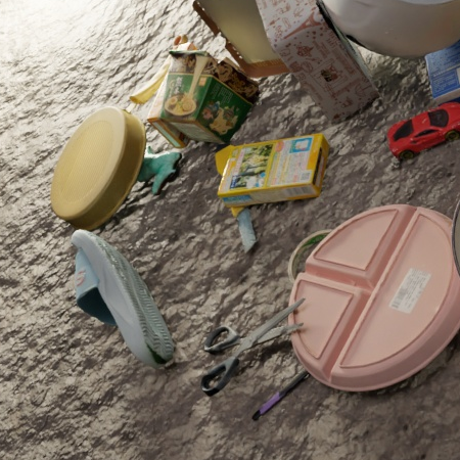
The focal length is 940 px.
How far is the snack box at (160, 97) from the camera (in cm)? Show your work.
Edges: (184, 35), (176, 149)
Physical size ≈ 17.6 cm
Size in pixels = √((184 − 176)² + (149 − 35)²) = 114 px
Distance from the camera = focal length × physical size ÷ size in pixels = 940 × 17.6 ÷ 114 = 145.1 cm
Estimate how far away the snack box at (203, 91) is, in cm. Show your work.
Edges: (163, 96), (256, 96)
Physical size ≈ 13.7 cm
Size in pixels = 256 − 163 = 93 px
Distance from the camera = focal length × physical size ÷ size in pixels = 940 × 13.7 ÷ 93 = 138.5 cm
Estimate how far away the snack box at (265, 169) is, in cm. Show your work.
Edges: (215, 166), (329, 150)
Physical size ≈ 15.2 cm
Size in pixels = √((329 − 215)² + (166 − 150)²) = 115 px
Distance from the camera = focal length × physical size ÷ size in pixels = 940 × 15.2 ÷ 115 = 124.2 cm
